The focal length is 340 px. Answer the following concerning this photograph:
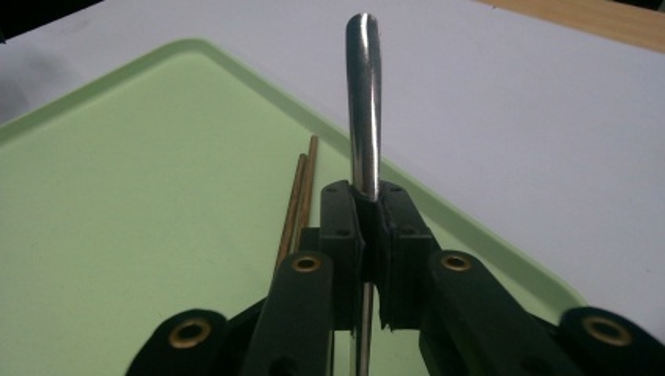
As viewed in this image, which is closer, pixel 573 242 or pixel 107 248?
pixel 573 242

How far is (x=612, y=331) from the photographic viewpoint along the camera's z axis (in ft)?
0.18

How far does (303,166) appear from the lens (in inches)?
8.36

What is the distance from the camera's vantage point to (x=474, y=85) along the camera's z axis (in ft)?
0.80

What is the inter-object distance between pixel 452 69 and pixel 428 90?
0.03 meters

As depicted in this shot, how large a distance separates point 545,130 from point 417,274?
0.18m

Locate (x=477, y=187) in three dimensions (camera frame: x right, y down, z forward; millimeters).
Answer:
(82, 0, 192)

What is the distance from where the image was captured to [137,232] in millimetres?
202

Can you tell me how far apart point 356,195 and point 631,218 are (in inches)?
6.34

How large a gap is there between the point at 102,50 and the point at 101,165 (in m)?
0.18

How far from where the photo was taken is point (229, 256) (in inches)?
7.23

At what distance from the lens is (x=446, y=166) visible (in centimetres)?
20.4

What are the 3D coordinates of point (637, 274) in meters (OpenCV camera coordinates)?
(0.139, 0.040, 0.154)

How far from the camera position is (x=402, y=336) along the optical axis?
14.9 centimetres

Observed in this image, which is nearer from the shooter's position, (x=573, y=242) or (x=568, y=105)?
(x=573, y=242)

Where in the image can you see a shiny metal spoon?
(363, 118)

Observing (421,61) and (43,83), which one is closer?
(421,61)

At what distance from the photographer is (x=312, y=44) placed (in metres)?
0.30
